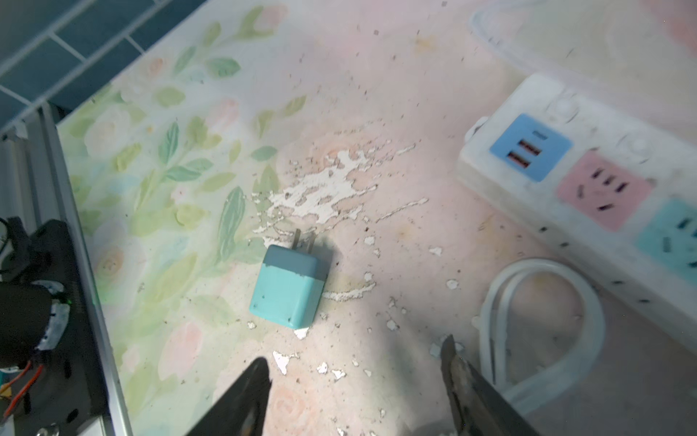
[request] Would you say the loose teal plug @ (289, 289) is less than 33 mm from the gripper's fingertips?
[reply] No
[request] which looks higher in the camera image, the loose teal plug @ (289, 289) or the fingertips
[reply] The loose teal plug @ (289, 289)
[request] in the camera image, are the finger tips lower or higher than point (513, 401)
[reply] Higher
